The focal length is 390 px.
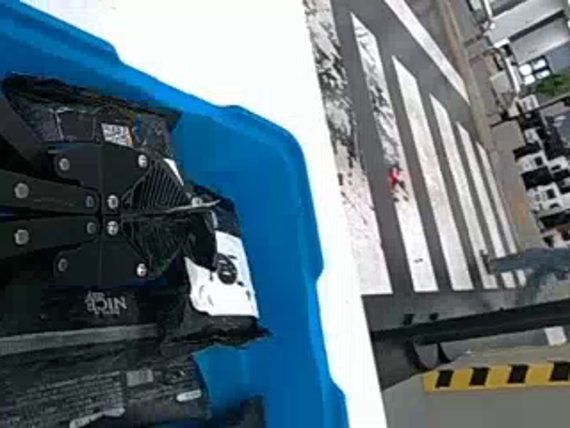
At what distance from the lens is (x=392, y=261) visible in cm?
223.9

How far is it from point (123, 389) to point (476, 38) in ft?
25.973

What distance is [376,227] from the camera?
221.2 centimetres

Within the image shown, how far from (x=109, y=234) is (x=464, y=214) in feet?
12.973

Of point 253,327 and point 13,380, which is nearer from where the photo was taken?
point 13,380

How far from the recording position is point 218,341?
232 mm

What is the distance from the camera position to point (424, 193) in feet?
9.762

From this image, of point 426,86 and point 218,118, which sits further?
point 426,86

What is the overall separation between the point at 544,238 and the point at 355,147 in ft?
23.472

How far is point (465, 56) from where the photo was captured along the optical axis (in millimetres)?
6281

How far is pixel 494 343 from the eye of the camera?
3.218m

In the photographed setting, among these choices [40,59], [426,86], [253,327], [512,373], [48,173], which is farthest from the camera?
[426,86]

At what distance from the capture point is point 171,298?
0.763 feet

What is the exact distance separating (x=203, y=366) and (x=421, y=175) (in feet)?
9.948

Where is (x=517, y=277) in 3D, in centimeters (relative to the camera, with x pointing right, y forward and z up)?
(303.0, 482.7, -82.6)

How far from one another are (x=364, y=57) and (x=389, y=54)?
64.0 cm

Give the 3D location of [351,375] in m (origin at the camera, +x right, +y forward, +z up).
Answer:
(0.071, 0.404, -0.170)

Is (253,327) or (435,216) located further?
(435,216)

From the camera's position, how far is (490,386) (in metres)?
1.851

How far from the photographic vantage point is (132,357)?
0.702 feet

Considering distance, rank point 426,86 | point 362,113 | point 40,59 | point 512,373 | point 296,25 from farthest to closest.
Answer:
point 426,86 > point 362,113 > point 512,373 > point 296,25 > point 40,59

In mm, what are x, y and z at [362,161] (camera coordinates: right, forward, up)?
(474, 2331, 320)

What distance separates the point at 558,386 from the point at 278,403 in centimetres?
198.0
